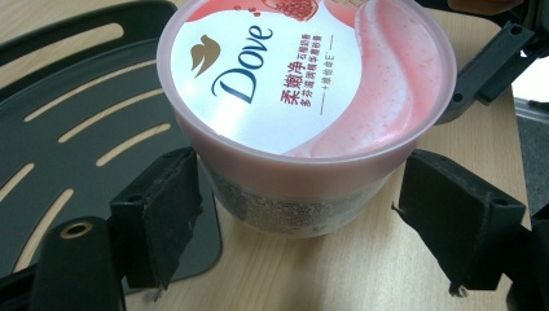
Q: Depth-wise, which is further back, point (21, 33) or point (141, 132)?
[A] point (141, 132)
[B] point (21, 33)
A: B
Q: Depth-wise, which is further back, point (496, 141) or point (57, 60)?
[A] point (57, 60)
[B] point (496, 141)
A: A
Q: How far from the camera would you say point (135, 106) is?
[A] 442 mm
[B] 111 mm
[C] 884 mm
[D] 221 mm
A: D
